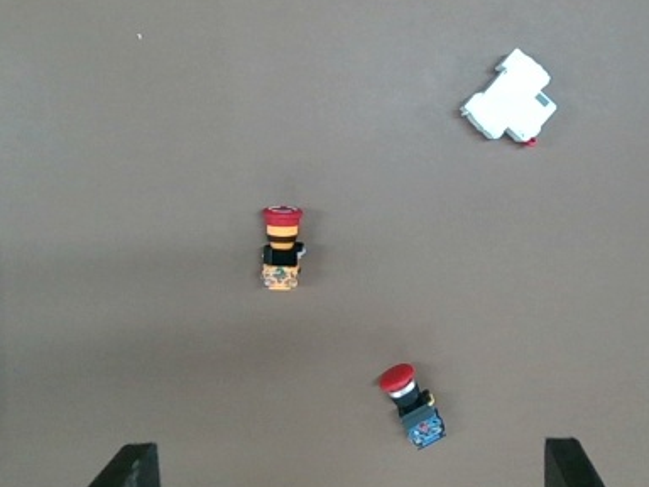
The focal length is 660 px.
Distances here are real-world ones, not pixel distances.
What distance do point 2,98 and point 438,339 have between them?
1.576ft

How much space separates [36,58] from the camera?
2.095 feet

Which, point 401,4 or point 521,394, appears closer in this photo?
point 401,4

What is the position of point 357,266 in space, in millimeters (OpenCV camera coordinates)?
(34, 22, 653)

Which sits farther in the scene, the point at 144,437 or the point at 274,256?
the point at 144,437

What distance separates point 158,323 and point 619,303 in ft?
1.529

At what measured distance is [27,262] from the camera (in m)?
0.668

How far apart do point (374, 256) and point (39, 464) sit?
15.66 inches

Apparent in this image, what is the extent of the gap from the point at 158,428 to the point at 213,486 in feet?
0.271

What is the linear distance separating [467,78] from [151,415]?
0.460m

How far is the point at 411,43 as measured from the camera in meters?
0.618

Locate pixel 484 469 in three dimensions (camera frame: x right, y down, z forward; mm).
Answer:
(168, 236, 679)

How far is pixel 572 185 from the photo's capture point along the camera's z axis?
629 millimetres

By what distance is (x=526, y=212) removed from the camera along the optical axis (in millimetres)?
636

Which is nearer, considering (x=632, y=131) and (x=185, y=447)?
(x=632, y=131)

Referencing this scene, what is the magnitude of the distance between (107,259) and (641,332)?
1.781ft

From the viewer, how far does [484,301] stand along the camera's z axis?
65.2 centimetres

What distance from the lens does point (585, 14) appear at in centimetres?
60.3

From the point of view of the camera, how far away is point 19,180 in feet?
2.153

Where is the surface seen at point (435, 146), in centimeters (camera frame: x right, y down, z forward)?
(10.9, -9.5, 63.1)

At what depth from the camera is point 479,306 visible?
0.653m
